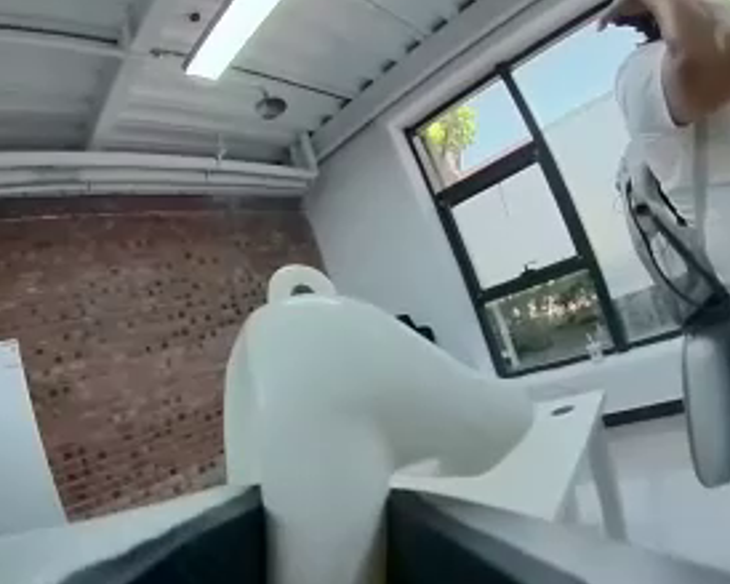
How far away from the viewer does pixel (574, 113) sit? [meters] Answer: 2.44 meters
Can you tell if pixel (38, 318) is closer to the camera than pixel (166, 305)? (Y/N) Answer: Y
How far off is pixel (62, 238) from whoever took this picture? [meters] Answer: 2.05 meters
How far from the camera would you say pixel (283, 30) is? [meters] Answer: 2.06 meters
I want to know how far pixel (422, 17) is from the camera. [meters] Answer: 2.33 meters
